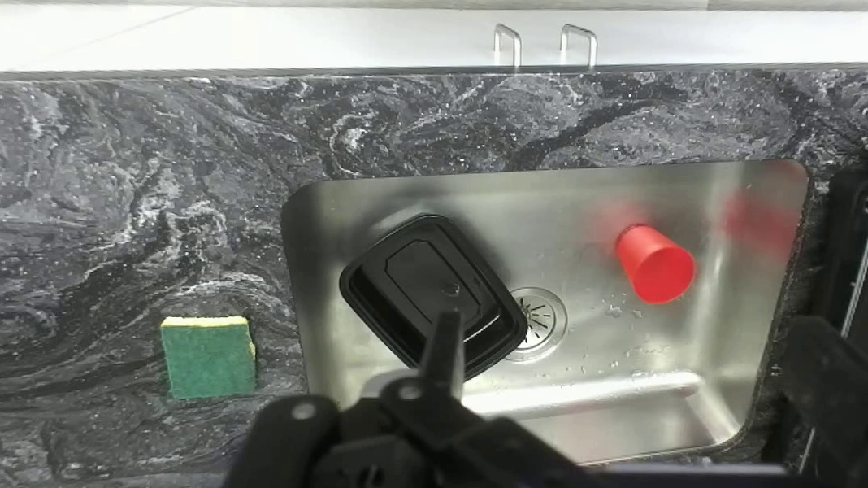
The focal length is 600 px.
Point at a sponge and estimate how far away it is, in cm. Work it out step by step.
Position in the image: (211, 360)
Edge pixels: (165, 358), (255, 355)
Apparent span = sqrt((255 - 165)^2 + (358 - 355)^2) = 90 px
True span: about 7.7 cm
Distance from the camera = focal length * true span / apparent span = 600 * 7.7 / 90 = 51.3 cm
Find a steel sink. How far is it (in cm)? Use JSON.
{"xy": [567, 220], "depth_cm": 72.1}
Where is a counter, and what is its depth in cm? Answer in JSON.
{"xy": [160, 194], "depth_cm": 47.9}
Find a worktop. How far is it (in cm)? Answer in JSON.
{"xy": [88, 194], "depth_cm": 46.9}
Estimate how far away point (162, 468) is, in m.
0.61
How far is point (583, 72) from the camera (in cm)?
49.9
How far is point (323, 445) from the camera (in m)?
0.10
